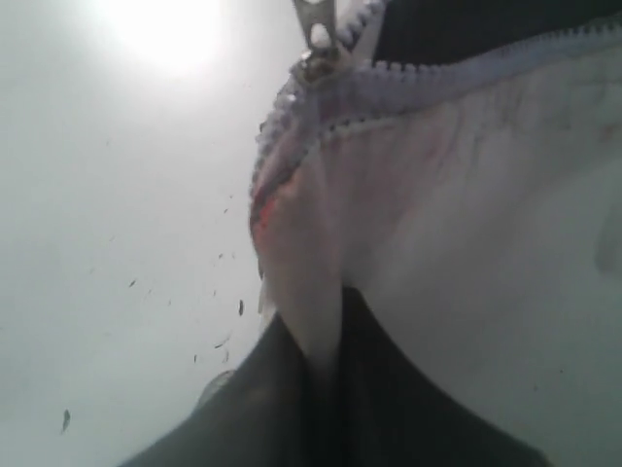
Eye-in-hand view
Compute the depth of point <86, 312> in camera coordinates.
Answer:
29.2 cm
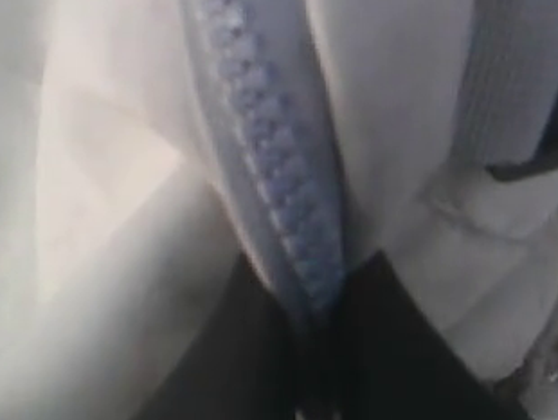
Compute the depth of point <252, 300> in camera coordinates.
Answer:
10.3 cm
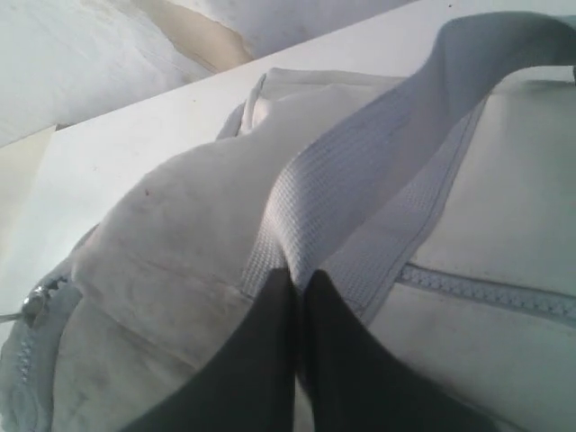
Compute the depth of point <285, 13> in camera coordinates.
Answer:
44.1 cm
